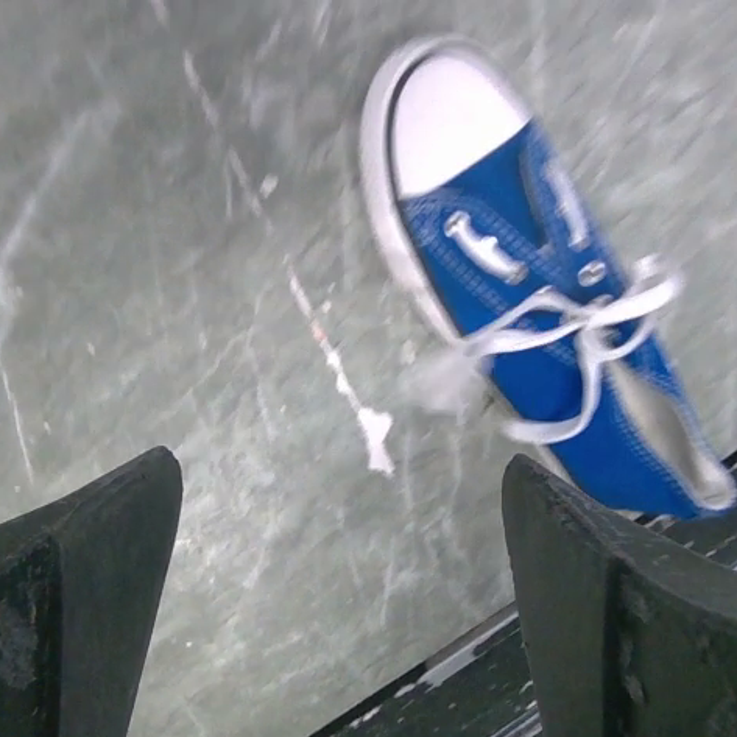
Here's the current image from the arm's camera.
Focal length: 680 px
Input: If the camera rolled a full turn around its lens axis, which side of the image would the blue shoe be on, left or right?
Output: Right
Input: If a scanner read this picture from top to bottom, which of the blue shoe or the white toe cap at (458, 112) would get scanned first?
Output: The white toe cap
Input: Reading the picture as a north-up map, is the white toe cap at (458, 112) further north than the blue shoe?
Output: Yes
